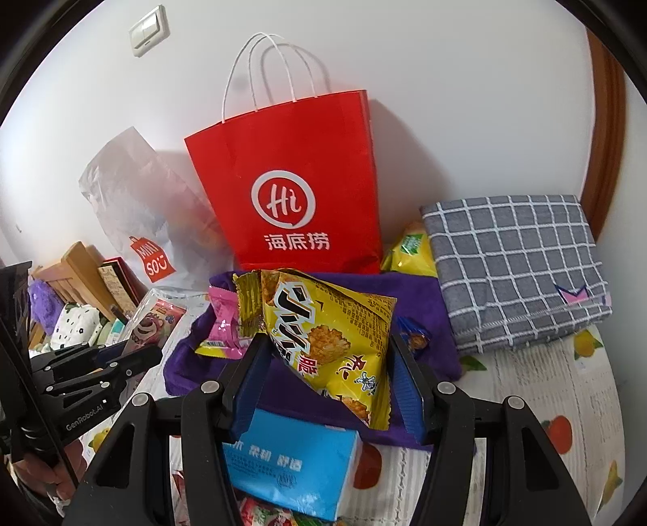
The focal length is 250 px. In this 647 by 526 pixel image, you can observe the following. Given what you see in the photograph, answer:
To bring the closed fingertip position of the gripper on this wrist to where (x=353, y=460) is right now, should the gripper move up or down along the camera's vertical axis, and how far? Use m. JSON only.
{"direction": "down", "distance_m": 0.117}

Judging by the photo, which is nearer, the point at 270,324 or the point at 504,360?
the point at 270,324

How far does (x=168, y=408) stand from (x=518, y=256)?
0.41 m

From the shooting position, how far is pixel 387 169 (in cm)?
35.9

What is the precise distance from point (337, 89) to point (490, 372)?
1.389 ft

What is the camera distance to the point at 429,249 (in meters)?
0.34

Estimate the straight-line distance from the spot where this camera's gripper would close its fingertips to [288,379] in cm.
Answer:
18.5

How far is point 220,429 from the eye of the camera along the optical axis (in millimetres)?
60

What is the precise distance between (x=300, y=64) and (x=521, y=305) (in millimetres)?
448

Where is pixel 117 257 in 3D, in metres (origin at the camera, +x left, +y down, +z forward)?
(0.702, -0.058, 0.601)

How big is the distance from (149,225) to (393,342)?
372 millimetres

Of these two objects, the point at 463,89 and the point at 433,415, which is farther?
the point at 463,89

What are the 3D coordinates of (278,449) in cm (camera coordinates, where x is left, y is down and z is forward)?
(4.4, 14.9, 17.2)

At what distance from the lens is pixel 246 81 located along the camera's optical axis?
0.27 metres

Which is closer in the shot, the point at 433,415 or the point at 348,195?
the point at 433,415

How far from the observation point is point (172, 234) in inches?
12.62

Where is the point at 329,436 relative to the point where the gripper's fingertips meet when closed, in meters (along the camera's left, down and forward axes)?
(0.001, 0.099, 0.050)

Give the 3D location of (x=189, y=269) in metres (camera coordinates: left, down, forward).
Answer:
(0.235, -0.010, 0.369)

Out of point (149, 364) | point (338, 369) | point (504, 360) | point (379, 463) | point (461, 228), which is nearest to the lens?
point (338, 369)

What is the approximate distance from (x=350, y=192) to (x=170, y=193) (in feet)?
0.90

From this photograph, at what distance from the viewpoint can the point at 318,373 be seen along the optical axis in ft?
0.34

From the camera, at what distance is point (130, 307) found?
66.8cm

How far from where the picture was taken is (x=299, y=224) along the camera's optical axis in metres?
0.32

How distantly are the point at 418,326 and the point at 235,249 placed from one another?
29.0cm

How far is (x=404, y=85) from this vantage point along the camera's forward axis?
0.26 meters

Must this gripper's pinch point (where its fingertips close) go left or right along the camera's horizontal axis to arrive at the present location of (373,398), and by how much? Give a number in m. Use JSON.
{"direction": "right", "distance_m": 0.018}

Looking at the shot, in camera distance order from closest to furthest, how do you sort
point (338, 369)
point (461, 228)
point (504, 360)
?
point (338, 369) → point (504, 360) → point (461, 228)
